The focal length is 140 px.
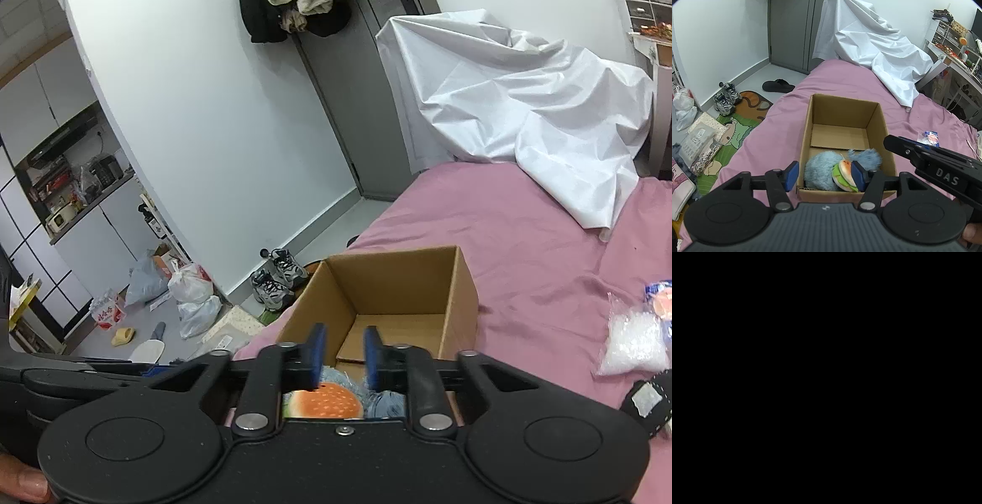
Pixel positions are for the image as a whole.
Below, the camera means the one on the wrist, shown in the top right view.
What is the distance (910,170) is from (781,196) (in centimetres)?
35.0

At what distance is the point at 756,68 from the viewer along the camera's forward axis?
1.316 meters

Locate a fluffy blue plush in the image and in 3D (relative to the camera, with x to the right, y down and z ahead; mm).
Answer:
(819,173), at (-9, 65, 210)

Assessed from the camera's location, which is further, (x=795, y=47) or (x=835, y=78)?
(x=795, y=47)

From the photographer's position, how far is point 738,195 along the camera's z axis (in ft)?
0.193

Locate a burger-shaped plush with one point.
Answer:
(845, 174)

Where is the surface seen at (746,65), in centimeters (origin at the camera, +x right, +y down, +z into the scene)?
(-78.4, -64.0, 117.8)

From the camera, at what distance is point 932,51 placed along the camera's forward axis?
1.817 feet

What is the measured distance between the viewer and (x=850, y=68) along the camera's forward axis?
1.896 ft

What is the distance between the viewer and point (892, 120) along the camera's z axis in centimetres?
41.9

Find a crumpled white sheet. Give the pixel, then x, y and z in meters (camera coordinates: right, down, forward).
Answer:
(881, 52), at (0.285, -0.391, 0.619)

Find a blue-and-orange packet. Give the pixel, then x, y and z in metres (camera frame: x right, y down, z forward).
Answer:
(930,137), at (0.332, 0.026, 0.366)

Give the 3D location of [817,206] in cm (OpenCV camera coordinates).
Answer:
(-0.4, 3.5, 6.0)

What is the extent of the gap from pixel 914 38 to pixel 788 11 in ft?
3.553

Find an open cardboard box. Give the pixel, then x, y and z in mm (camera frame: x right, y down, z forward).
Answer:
(877, 124), at (116, -12, 308)

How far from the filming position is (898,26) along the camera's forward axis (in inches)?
28.47

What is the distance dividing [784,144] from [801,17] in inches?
47.39

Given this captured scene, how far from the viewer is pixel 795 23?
102.1 centimetres

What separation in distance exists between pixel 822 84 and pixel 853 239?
19.15 inches

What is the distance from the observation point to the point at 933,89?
2.538ft

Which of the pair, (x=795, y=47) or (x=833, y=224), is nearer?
(x=833, y=224)
